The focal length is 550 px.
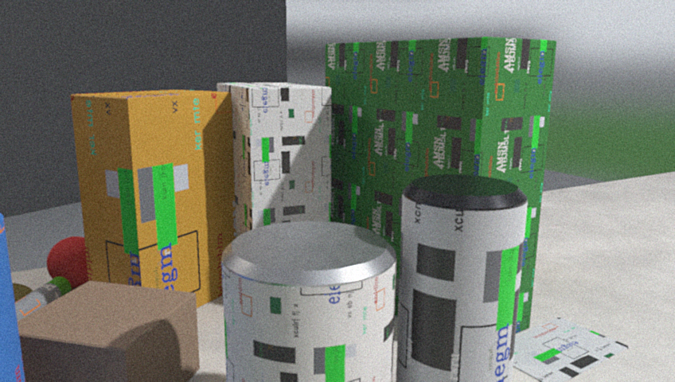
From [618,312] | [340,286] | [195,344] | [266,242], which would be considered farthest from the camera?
[618,312]

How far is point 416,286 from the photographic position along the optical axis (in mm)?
234

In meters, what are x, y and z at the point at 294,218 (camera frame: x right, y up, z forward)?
(-0.032, -0.021, 0.417)

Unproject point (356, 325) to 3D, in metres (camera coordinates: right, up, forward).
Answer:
(0.007, -0.051, 0.210)

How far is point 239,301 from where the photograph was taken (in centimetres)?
21.3

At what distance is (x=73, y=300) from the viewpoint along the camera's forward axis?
31.6 cm

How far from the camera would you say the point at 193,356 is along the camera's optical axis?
1.082 feet

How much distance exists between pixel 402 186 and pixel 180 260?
0.17 m

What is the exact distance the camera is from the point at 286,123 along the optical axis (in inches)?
15.70

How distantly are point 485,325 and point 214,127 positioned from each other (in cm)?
26.4

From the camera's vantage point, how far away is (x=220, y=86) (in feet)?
1.53

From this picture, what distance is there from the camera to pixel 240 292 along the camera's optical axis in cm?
21.2

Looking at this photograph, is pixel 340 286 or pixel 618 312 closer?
pixel 340 286

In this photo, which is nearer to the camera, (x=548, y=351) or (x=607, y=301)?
(x=548, y=351)

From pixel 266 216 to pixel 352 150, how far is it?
0.283 ft

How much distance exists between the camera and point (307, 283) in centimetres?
20.1

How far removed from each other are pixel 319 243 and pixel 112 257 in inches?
8.50

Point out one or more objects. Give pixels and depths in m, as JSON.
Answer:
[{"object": "box", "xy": [157, 187], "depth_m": 0.376}, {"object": "ball", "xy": [68, 261], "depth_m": 0.440}, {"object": "card", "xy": [561, 350], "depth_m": 0.365}]
